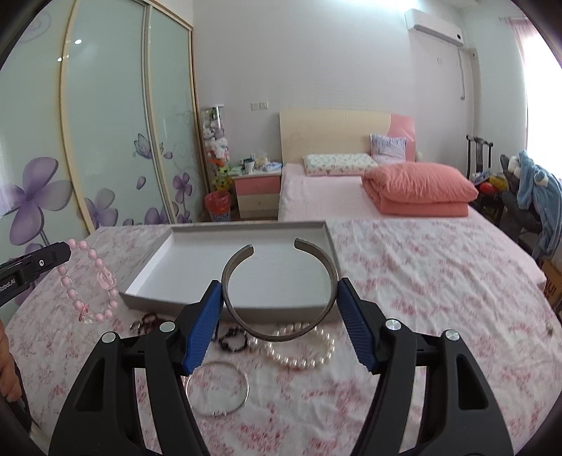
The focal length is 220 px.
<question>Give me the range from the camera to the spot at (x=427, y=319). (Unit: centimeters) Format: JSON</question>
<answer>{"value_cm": 21.6}</answer>
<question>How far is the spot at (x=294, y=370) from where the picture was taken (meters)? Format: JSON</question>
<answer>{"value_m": 0.191}</answer>
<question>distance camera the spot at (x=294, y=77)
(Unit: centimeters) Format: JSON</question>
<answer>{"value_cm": 181.4}</answer>
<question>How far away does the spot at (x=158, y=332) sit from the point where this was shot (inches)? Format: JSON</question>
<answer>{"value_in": 2.5}</answer>
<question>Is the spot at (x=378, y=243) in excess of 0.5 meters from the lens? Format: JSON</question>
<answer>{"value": false}</answer>
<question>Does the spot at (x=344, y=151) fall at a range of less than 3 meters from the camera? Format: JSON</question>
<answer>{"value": true}</answer>
